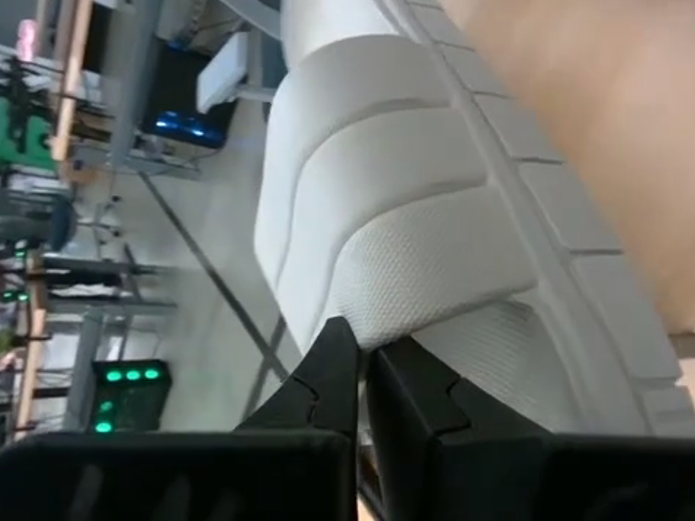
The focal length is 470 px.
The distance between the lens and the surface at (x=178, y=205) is 3.09 meters.
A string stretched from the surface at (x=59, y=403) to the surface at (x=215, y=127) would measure 2.08 meters.
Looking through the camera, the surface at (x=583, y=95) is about 0.34 meters away.
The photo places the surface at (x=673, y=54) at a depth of 0.30 meters.
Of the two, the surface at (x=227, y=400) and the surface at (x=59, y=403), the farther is the surface at (x=59, y=403).
